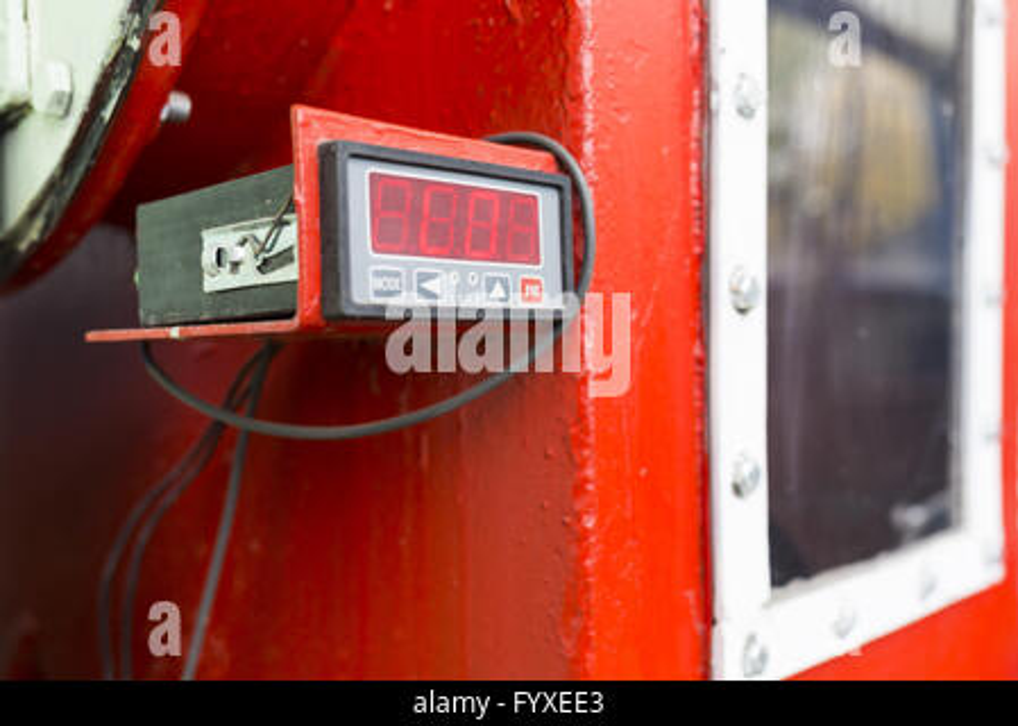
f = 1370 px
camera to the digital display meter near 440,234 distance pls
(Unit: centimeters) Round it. approximately 43 cm
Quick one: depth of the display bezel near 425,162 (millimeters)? approximately 424 mm
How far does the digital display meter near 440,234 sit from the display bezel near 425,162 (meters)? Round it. approximately 0.02 m
